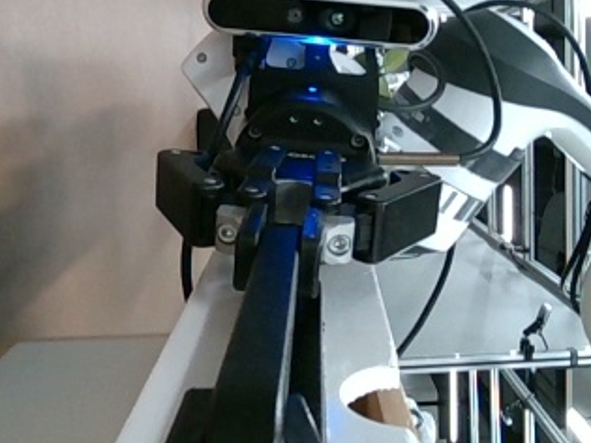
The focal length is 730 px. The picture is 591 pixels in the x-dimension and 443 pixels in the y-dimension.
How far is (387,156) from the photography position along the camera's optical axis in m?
0.367

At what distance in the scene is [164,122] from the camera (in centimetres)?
90.0

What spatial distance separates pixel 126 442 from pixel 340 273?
0.410 feet

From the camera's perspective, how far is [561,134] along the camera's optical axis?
1.741 feet

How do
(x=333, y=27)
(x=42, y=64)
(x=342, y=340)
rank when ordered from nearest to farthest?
(x=342, y=340)
(x=333, y=27)
(x=42, y=64)

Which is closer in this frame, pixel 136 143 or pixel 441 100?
pixel 441 100

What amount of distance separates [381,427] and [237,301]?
0.068 meters

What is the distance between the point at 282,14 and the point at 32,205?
0.792 feet

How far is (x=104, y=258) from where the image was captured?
0.628 metres

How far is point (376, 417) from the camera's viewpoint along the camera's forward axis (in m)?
0.194

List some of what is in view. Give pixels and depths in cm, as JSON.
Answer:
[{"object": "handle bar", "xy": [265, 318], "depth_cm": 17.5}]

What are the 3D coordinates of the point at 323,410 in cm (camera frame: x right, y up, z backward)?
(0.7, -4.4, -17.7)

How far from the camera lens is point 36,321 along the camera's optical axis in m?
0.472

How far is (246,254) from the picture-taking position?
0.228 metres

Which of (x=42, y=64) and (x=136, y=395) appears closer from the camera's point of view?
(x=136, y=395)

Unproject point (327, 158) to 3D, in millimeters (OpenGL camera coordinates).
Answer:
(13, 26, -296)

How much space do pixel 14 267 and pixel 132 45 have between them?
14.72 inches

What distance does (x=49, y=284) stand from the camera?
496 mm
